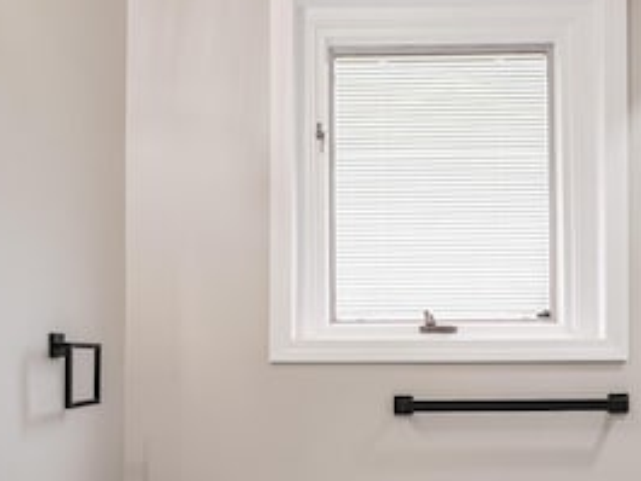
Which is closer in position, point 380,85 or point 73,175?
point 73,175

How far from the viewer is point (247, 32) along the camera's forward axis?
2.33 m

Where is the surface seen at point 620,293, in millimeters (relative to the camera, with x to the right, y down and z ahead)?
(729, 130, 2165)

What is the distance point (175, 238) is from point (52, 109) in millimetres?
554

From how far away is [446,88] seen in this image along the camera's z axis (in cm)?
239

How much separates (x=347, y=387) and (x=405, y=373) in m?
0.15

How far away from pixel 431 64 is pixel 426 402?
2.90ft

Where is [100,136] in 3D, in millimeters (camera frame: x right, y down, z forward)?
(-500, -231, 2118)

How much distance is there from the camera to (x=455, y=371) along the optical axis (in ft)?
7.18

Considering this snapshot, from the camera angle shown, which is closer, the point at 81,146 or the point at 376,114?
the point at 81,146

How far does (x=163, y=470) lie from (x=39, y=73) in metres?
1.00

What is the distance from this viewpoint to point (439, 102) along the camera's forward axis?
2.39 metres

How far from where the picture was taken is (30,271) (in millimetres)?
1686

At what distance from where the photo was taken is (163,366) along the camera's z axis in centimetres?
225

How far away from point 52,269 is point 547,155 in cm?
127

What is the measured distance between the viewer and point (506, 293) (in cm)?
232

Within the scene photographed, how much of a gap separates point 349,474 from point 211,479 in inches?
13.6

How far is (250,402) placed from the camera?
2224 millimetres

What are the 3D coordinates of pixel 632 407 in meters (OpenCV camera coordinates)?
(0.76, 0.41, 2.14)

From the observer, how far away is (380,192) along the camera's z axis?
7.79 feet
